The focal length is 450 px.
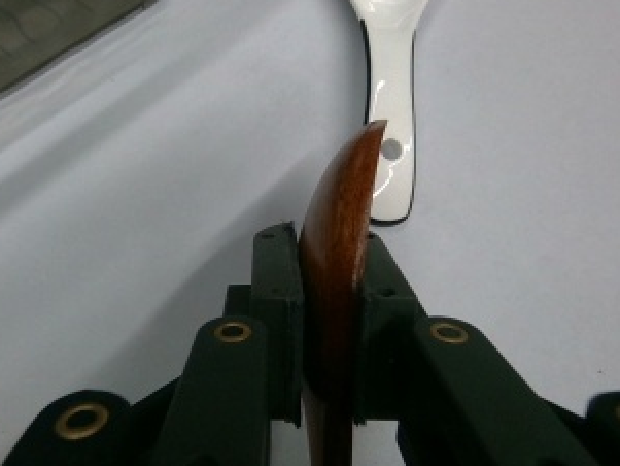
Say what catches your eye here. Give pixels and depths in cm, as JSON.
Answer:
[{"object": "white spoon", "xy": [388, 48], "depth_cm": 14.2}]

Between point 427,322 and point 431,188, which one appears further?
point 431,188

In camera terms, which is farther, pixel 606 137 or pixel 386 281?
pixel 606 137

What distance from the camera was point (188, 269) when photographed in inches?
4.56

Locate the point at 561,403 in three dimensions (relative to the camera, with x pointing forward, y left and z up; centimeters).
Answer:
(12.0, -6.4, -4.4)

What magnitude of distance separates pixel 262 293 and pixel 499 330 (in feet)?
0.257

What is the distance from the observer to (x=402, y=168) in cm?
13.2

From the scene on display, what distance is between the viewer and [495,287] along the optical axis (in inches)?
5.15

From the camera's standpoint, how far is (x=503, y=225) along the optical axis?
0.458 feet

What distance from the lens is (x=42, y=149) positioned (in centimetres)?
12.1

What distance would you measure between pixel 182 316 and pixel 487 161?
106 mm

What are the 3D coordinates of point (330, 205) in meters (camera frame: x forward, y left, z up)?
(0.086, -0.004, 0.005)

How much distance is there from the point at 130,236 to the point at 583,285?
0.427ft

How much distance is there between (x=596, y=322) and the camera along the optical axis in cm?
13.3

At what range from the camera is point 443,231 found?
135 mm

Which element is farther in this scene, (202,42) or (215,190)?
(202,42)

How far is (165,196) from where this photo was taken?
12.3 centimetres

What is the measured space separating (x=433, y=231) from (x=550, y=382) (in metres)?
0.050
